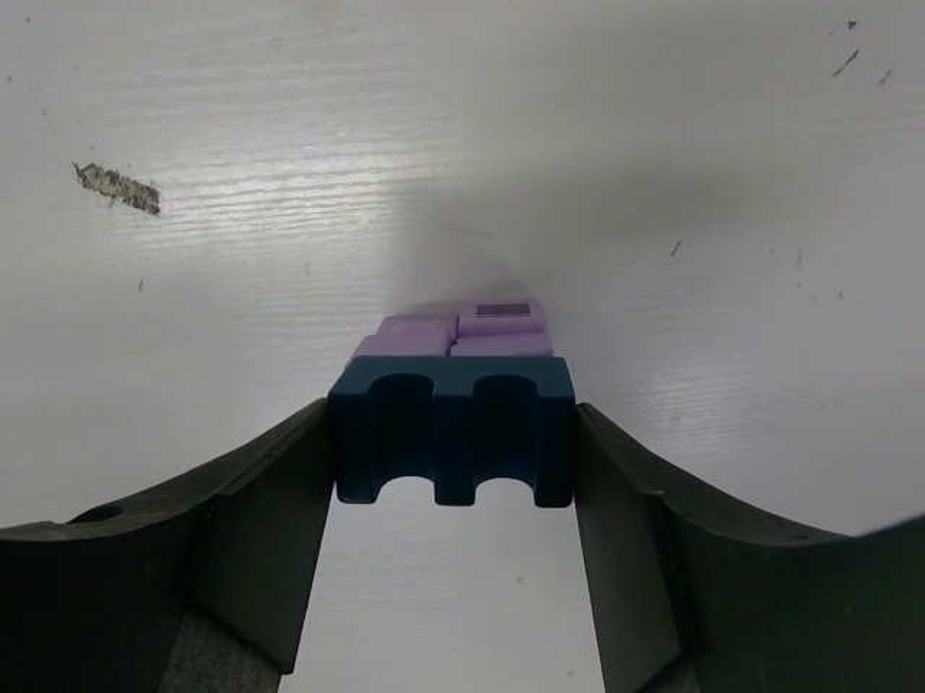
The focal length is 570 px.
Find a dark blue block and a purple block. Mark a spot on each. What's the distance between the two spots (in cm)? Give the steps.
Dark blue block: at (454, 422), depth ≈ 13.4 cm
Purple block: at (502, 345), depth ≈ 17.1 cm
Gap across the image ≈ 2.2 cm
Depth gap = 17.1 - 13.4 = 3.7 cm
Total distance = sqrt(gap across the image^2 + depth gap^2) = sqrt(2.2^2 + 3.7^2) = 4.3 cm
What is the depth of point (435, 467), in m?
0.14
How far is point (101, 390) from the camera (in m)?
0.23
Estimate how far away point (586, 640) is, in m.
0.26
